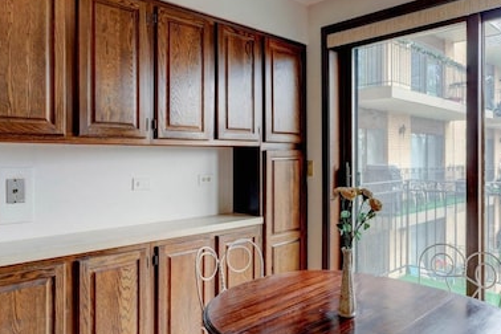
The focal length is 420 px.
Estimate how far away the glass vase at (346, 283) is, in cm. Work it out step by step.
Endpoints: (351, 248), (346, 318)
Physical size ≈ 26.9 cm
Apparent size = √((351 - 346)² + (318 - 248)²) = 70 px
Depth = focal length · physical size / apparent size = 420 · 26.9 / 70 = 161.4 cm
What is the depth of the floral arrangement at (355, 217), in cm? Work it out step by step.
Endpoints: (350, 186), (350, 248)
Physical size ≈ 23.9 cm
Apparent size = 248 - 186 = 62 px
Depth = focal length · physical size / apparent size = 420 · 23.9 / 62 = 161.9 cm
